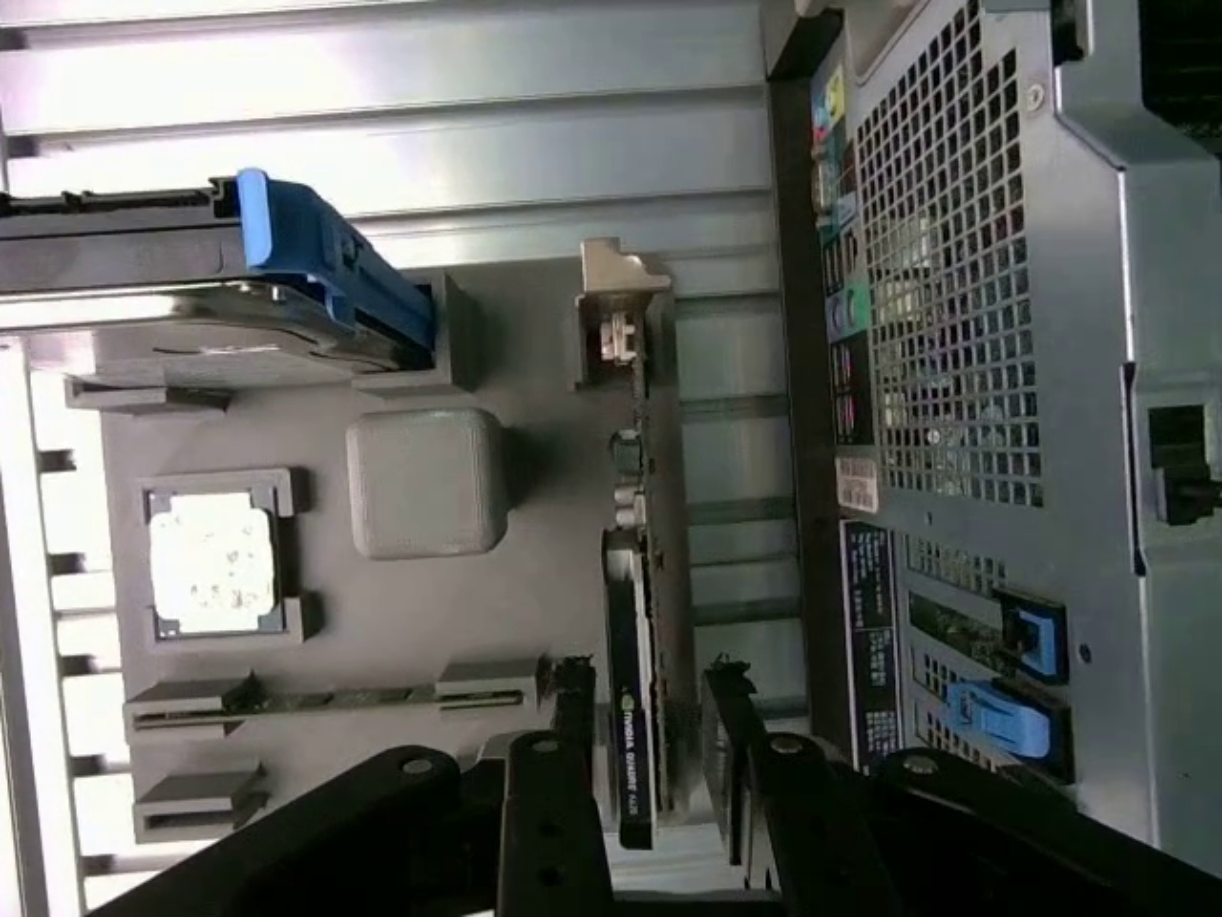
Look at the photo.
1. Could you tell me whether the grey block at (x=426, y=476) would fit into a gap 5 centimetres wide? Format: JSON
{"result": true}
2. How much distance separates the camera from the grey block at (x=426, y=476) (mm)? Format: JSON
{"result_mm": 144}
